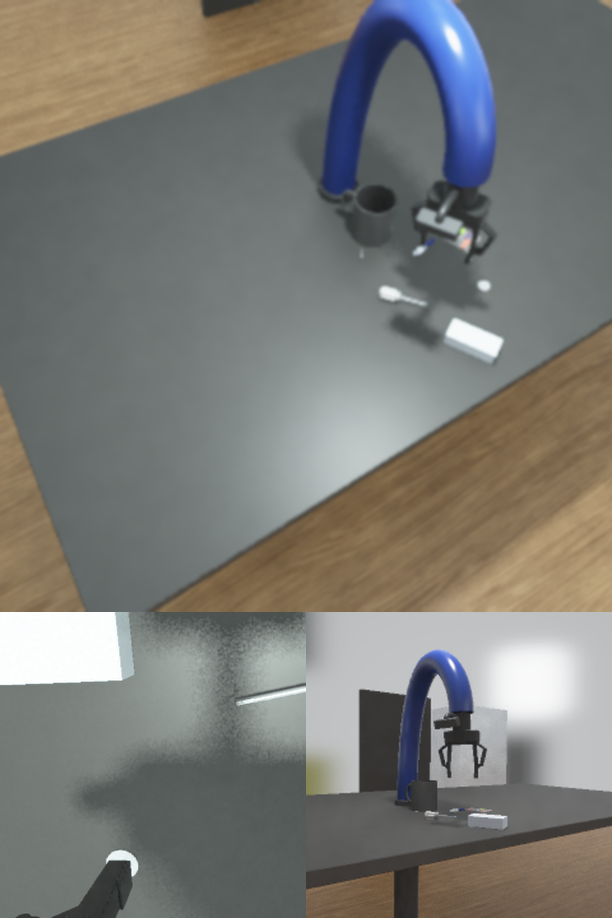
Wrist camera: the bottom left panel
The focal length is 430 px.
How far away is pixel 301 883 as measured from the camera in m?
0.278

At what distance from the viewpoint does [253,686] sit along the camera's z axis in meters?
0.245

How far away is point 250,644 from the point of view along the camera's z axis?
0.238 metres

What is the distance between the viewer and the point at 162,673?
0.254 m

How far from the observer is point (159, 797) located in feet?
0.916

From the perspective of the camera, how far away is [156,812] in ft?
0.929

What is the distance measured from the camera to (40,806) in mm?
299

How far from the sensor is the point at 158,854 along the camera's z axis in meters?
0.293
